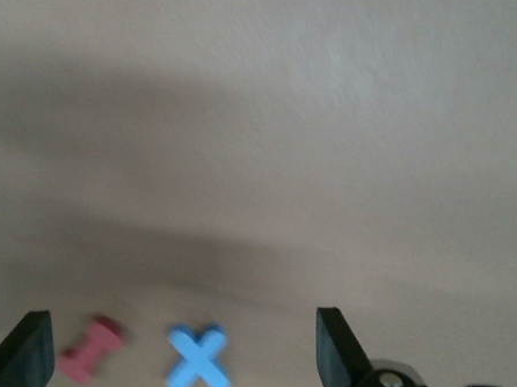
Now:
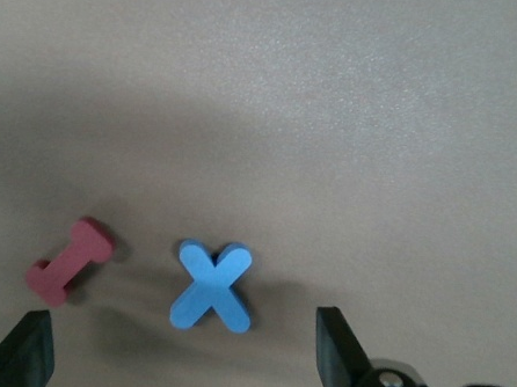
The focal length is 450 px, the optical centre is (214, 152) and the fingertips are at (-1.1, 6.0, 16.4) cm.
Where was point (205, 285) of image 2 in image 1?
[192, 360]
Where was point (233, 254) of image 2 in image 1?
[212, 337]
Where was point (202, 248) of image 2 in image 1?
[188, 334]
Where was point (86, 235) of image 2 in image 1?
[100, 333]
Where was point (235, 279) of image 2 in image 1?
[215, 355]
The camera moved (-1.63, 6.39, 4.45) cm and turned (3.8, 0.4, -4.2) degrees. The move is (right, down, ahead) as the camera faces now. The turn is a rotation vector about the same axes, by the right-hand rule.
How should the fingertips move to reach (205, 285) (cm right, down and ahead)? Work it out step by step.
In image 1: (192, 360)
Lens distortion: small
Without the rotation = (192, 360) rotated by (-3.8, -0.4, 4.2) degrees = (171, 395)
Disparity in y = 395 - 285 = 110 px
Pixels from centre = 395 - 152 = 243 px
Depth = (focal length × move down - pixels from centre × move ahead) / disparity = (450 × 6.39 - 243 × 4.45) / 110 = (2875.5 - 1081.35) / 110 = 1794.15 / 110 = 16.3 cm
Right of the camera = (x - centre x) × depth / focal length = (205 - 214) × 16.3 / 450 = -0.3 cm
Down from the camera = (y - centre y) × depth / focal length = (285 - 152) × 16.3 / 450 = 4.8 cm
From the fingertips = (right, down, depth) - fingertips = (-0.3, 4.8, 16.3) - (-1.1, 6.0, 16.4) = (0.8, -1.2, -0.1) cm
Between the fingers? maybe
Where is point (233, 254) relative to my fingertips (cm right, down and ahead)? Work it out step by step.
In image 1: (212, 337)
Lens distortion: small
Without the rotation = (212, 337) rotated by (-3.8, -0.4, 4.2) degrees = (194, 372)
Disparity in y = 372 - 254 = 118 px
Pixels from centre = 372 - 152 = 220 px
Depth = (focal length × move down - pixels from centre × move ahead) / disparity = (450 × 6.39 - 220 × 4.45) / 118 = (2875.5 - 979) / 118 = 1896.5 / 118 = 16.1 cm
Right of the camera = (x - centre x) × depth / focal length = (233 - 214) × 16.1 / 450 = 0.7 cm
Down from the camera = (y - centre y) × depth / focal length = (254 - 152) × 16.1 / 450 = 3.6 cm
From the fingertips = (right, down, depth) - fingertips = (0.7, 3.6, 16.1) - (-1.1, 6.0, 16.4) = (1.8, -2.4, -0.3) cm
Between the fingers? no
